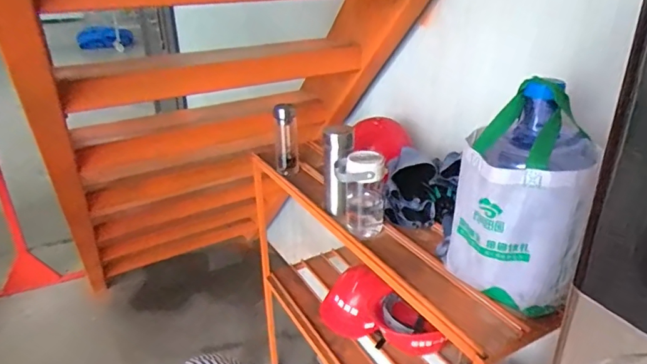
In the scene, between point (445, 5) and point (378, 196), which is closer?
point (378, 196)

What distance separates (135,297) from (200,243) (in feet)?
1.41

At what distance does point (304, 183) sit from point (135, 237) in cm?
98.8

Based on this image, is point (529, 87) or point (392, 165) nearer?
point (529, 87)

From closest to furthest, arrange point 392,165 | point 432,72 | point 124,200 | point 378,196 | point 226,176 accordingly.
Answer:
1. point 378,196
2. point 392,165
3. point 432,72
4. point 124,200
5. point 226,176

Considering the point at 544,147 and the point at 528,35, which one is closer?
the point at 544,147

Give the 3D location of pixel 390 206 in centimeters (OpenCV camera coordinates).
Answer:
(15.0, 5.5, 103.6)

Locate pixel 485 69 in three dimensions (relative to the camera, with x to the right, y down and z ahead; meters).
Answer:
(0.423, -0.293, 1.211)

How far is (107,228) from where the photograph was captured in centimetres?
183.7

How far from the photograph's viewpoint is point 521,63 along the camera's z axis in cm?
113.6

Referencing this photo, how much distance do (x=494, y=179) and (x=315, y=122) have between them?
3.330ft

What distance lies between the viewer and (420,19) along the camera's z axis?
50.16 inches

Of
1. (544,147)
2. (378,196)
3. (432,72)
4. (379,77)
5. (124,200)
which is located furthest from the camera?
(124,200)

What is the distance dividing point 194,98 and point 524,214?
1079mm

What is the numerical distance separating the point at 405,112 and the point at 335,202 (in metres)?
0.46

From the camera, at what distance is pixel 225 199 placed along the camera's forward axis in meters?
2.08

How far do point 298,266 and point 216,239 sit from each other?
80.8 cm

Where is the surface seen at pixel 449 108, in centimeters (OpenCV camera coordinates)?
(35.4, -20.6, 130.4)

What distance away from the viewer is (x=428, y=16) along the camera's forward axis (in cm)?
125.6

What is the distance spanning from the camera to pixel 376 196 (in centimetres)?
102.6

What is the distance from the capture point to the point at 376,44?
1322 millimetres

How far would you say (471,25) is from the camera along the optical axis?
3.917 ft

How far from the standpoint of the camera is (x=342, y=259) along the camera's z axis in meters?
1.90
